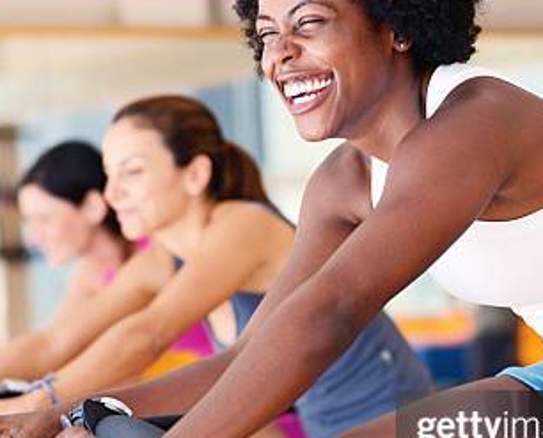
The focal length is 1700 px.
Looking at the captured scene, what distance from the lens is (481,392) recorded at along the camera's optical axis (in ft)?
7.03

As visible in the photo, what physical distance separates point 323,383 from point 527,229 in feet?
4.28

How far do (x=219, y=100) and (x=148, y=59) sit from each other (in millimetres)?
259

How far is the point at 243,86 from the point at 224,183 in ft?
6.41

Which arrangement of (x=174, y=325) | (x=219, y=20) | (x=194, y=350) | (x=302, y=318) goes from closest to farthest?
(x=302, y=318) → (x=174, y=325) → (x=194, y=350) → (x=219, y=20)

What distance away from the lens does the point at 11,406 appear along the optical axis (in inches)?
113

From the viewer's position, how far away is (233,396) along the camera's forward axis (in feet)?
5.62

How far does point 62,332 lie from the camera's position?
146 inches

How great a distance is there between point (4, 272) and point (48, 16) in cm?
79

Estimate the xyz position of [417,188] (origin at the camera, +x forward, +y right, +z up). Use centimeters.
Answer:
(178, 15, 3)

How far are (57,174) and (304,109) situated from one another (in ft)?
6.56

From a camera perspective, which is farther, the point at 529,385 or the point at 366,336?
the point at 366,336

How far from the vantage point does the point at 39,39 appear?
5.10m

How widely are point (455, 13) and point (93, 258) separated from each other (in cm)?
216

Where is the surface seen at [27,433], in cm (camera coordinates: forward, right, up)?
(187, -27, -24)

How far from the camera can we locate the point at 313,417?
3220 millimetres

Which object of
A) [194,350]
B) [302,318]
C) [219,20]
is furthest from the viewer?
[219,20]

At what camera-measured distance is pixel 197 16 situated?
210 inches

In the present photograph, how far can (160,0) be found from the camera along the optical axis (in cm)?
529

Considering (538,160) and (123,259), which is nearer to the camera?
(538,160)

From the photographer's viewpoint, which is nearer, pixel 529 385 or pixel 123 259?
pixel 529 385

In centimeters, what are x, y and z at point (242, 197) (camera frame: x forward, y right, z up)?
(345, -6, 4)

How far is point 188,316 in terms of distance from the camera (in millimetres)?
3176
